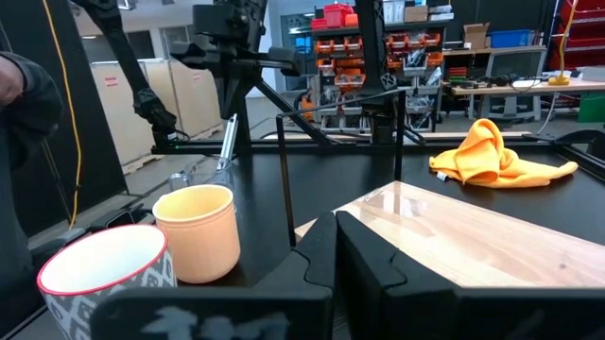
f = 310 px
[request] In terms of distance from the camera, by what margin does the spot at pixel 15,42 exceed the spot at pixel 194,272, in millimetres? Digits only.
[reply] 1548
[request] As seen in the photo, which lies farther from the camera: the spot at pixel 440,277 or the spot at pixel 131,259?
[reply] spot at pixel 131,259
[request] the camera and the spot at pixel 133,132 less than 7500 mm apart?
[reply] Yes
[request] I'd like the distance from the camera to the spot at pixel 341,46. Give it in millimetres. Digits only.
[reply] 2122
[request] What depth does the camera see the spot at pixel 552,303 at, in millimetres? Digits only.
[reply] 34
